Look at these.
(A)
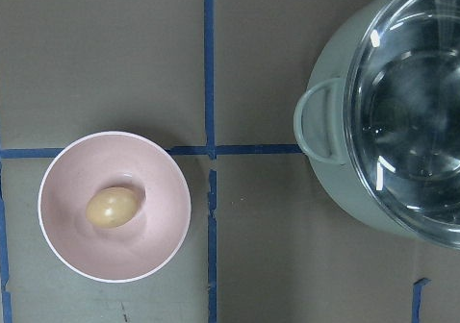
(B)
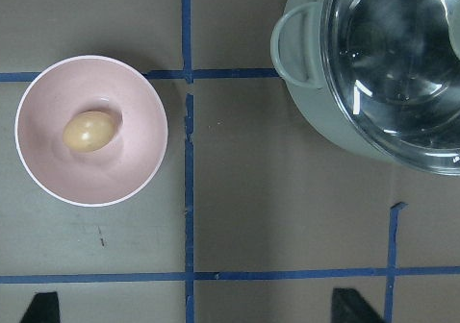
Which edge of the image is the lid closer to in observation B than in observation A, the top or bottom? top
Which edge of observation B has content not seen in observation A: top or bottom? bottom
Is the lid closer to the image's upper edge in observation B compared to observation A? yes
